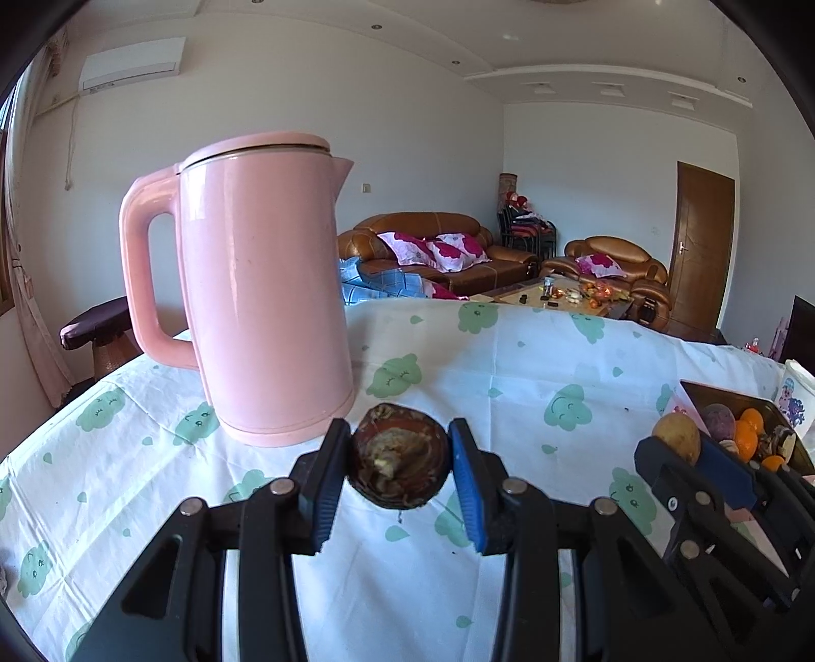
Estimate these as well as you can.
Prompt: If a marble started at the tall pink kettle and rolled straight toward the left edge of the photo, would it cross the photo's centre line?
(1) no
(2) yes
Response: 1

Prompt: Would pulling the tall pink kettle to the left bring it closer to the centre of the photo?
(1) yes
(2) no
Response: 2

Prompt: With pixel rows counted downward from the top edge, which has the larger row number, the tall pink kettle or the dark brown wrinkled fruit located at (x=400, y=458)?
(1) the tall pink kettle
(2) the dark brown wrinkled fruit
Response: 2

